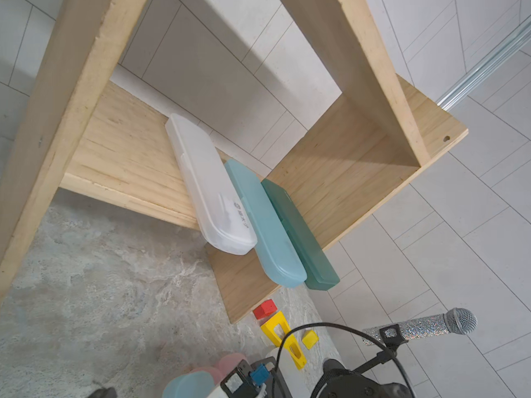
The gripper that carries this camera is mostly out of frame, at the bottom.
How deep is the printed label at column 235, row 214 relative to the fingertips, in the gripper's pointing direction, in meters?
Estimated 0.225 m.
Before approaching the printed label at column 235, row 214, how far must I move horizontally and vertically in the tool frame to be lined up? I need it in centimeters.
Move the gripper 1.5 cm left and 2.7 cm down.
